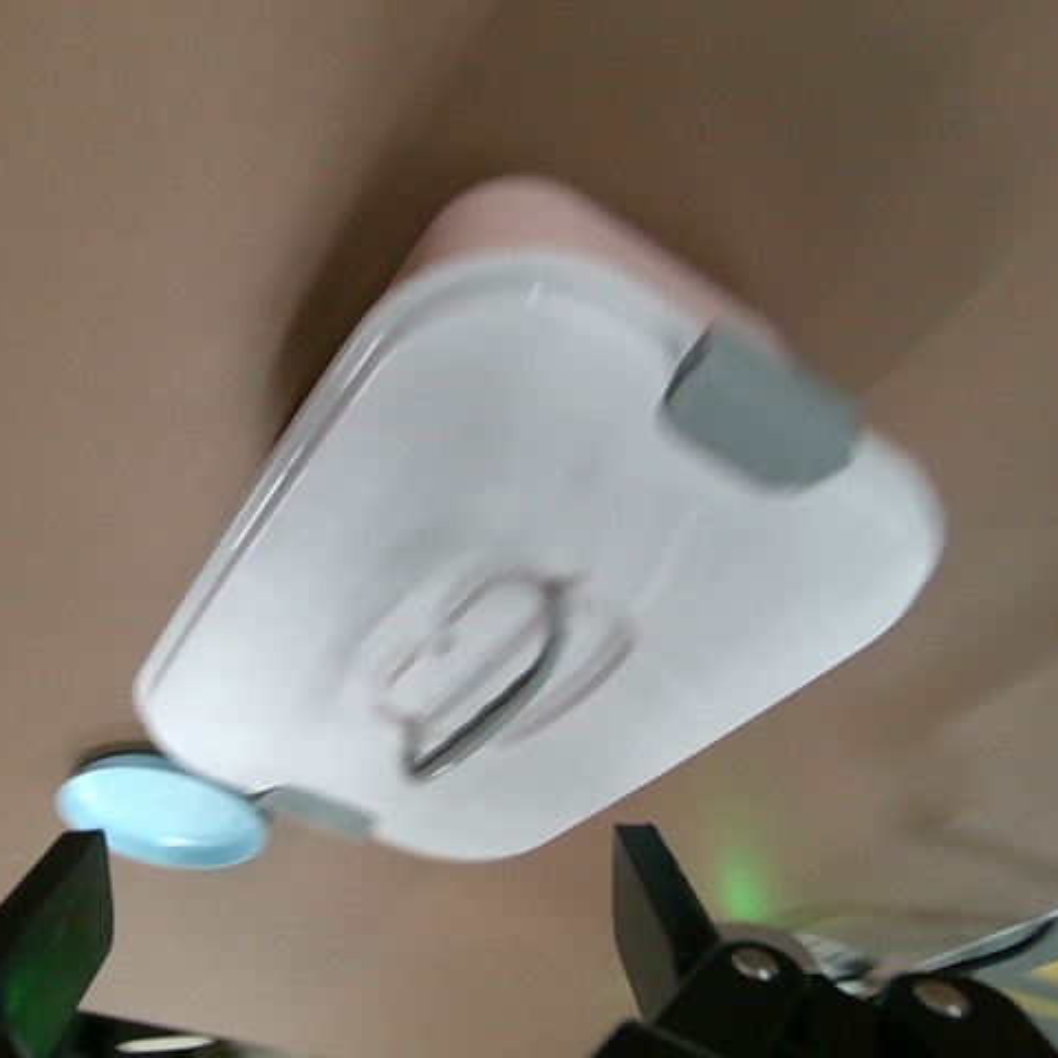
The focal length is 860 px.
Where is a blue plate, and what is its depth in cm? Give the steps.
Location: (166, 816)
Edges: (76, 774), (247, 857)
Apparent size = √((247 − 76)² + (857 − 774)²) = 190 px
Real size ≈ 17.6 cm
Depth = focal length × real size ÷ apparent size = 860 × 17.6 ÷ 190 = 79.7 cm
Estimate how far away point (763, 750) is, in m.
0.652
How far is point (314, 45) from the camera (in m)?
0.341
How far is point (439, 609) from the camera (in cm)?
34.0
